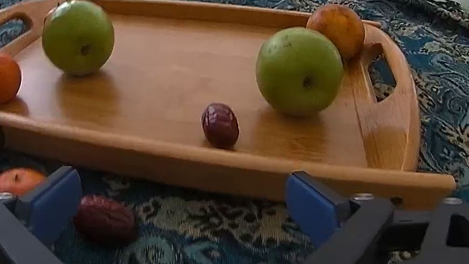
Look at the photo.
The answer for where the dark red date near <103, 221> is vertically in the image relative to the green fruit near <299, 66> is down.
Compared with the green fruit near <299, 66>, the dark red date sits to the left in the photo.
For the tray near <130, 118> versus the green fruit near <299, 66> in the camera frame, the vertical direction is down.
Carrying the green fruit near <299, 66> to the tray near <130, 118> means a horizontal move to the left in the frame.
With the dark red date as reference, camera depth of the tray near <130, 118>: farther.
